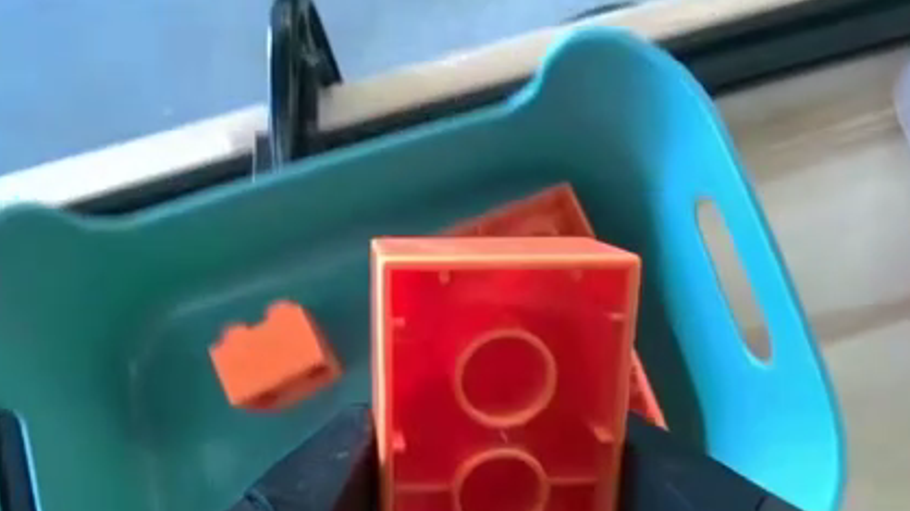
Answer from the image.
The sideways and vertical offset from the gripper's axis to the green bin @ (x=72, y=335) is 0.127 m left and 0.029 m down.
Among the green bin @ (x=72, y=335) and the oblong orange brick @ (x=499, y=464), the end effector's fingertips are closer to the oblong orange brick.
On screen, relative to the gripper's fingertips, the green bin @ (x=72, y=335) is higher.
